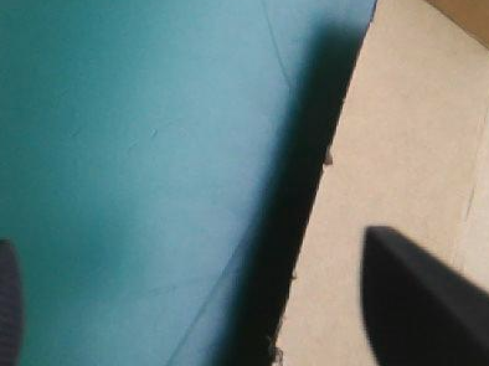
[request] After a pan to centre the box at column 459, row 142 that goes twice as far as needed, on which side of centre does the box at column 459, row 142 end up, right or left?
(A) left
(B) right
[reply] (A) left
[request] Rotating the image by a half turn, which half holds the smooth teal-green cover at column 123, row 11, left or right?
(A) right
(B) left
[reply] (A) right
